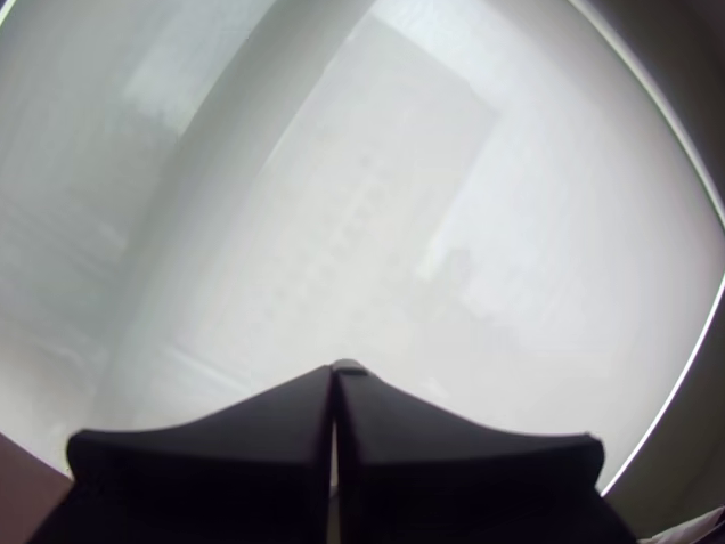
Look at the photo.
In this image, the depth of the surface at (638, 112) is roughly 27.0 in.
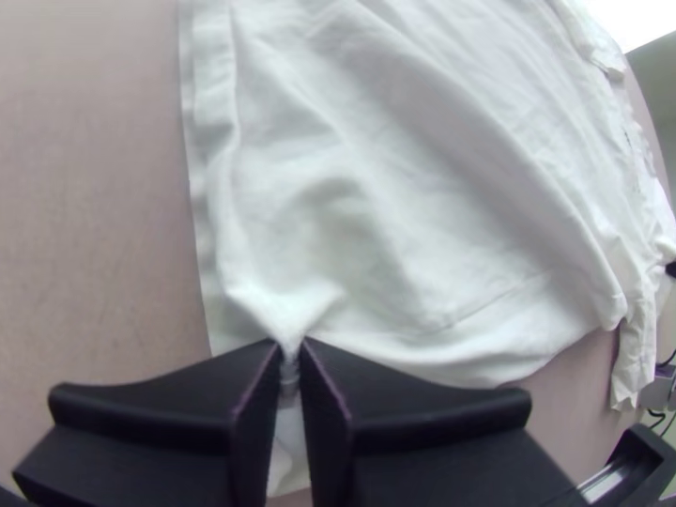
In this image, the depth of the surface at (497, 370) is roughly 6.0 in.
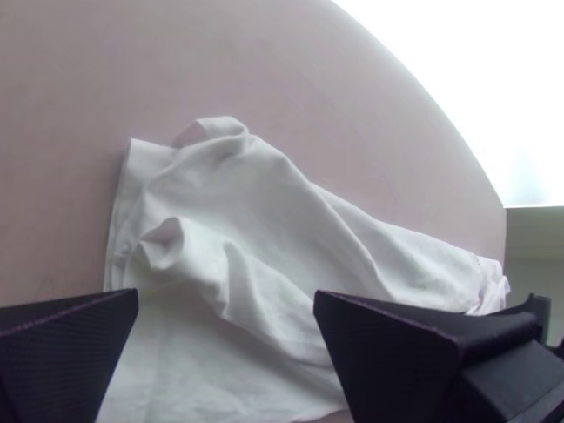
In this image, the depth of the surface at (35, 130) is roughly 4.8 in.
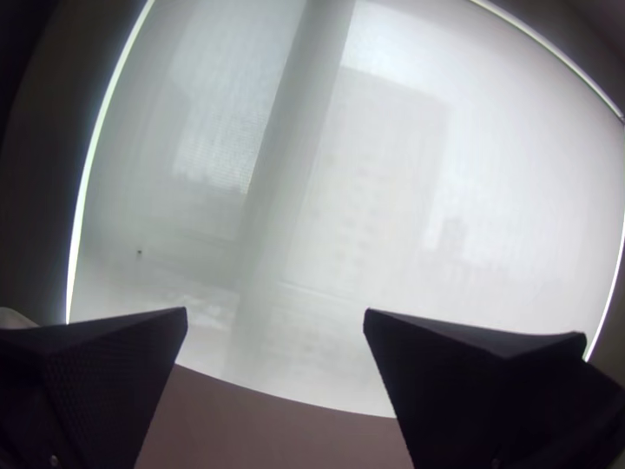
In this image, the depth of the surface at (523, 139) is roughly 26.7 in.
